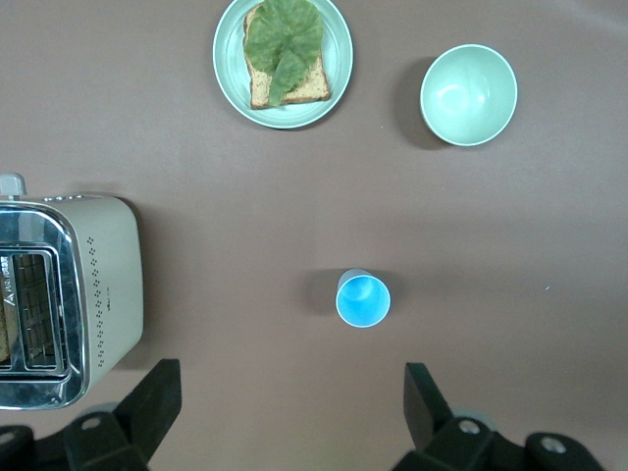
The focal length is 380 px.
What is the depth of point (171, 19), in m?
0.549
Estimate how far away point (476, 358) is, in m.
0.646
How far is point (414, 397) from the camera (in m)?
0.134
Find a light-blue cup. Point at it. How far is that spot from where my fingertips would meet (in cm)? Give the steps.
Where the fingertips would meet: pixel (293, 383), depth ≈ 16.4 cm
Light-blue cup: pixel (363, 298), depth ≈ 60.6 cm
Ahead = object depth − fingertip depth = 60.6 − 16.4 = 44.2 cm
Right of the fingertips ≈ 8.4 cm
Down from the fingertips ≈ 3.2 cm
Straight-line distance = √(ahead² + right² + down²) = √(44.2² + 8.4² + 3.2²) = 45.1 cm
